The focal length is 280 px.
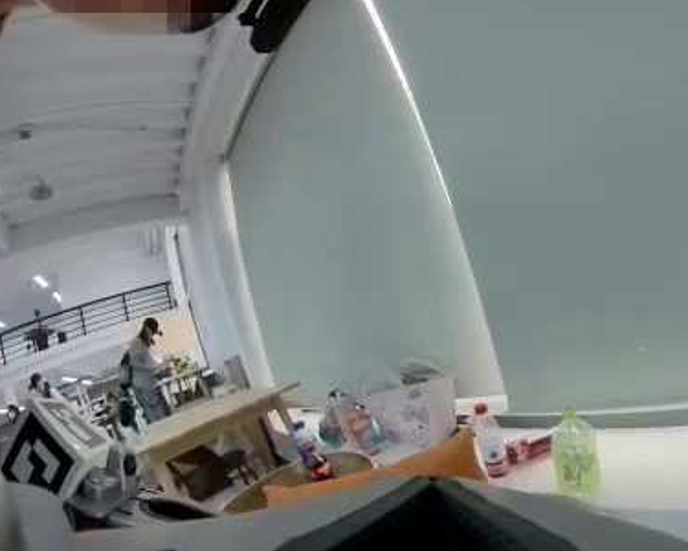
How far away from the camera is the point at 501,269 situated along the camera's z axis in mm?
626

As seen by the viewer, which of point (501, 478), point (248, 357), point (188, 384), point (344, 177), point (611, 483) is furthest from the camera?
point (188, 384)

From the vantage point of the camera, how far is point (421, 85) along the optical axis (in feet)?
2.55

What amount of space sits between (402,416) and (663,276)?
0.88m

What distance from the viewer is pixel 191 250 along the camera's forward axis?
10.796ft

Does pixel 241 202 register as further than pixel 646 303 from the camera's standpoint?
Yes

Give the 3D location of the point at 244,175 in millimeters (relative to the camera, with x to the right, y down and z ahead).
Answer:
(-700, -698, 2021)

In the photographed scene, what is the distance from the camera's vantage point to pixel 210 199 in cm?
230.6

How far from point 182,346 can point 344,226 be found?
4828 millimetres

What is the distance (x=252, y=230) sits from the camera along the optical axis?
2024 mm

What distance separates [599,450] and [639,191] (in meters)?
0.62

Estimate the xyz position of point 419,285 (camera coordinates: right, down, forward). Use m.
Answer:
(0.258, 0.030, 0.951)

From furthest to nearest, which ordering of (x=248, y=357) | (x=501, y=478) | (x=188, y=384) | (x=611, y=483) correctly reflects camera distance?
(x=188, y=384)
(x=248, y=357)
(x=501, y=478)
(x=611, y=483)

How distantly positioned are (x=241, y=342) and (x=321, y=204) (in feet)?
4.19

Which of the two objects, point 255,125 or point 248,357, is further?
point 248,357

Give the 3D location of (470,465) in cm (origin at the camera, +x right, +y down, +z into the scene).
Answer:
(19.6, 31.4, 35.5)

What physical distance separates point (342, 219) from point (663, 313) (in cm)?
114.0

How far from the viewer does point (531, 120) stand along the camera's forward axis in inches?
20.88

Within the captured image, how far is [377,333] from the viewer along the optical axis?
1.15 metres

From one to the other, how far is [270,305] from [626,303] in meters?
1.91

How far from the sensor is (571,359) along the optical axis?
0.48 meters

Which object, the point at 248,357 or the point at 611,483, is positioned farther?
the point at 248,357

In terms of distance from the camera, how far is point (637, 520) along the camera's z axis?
7.27 inches
